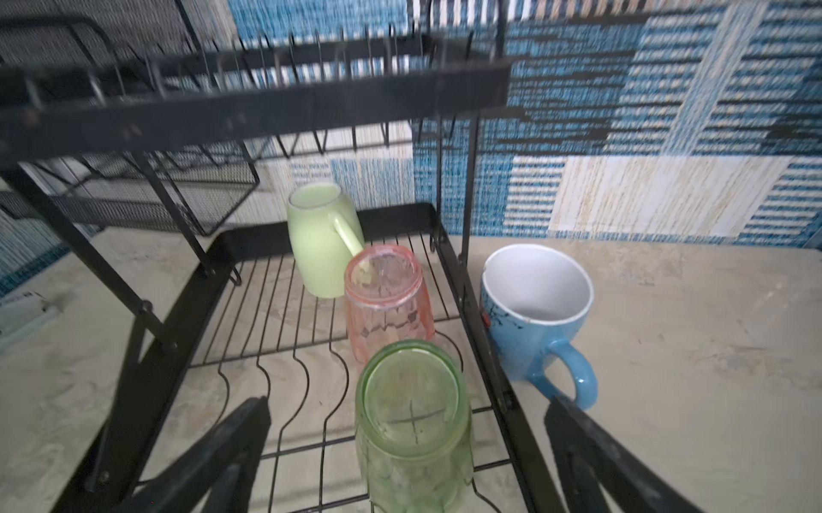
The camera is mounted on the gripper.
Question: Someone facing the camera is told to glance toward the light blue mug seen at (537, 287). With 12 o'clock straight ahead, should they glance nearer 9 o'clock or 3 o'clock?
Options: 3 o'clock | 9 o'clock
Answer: 9 o'clock

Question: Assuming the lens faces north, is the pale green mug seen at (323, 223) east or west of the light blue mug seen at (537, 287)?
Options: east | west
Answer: west

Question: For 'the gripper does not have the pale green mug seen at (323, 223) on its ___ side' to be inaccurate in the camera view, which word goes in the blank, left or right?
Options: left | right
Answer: left

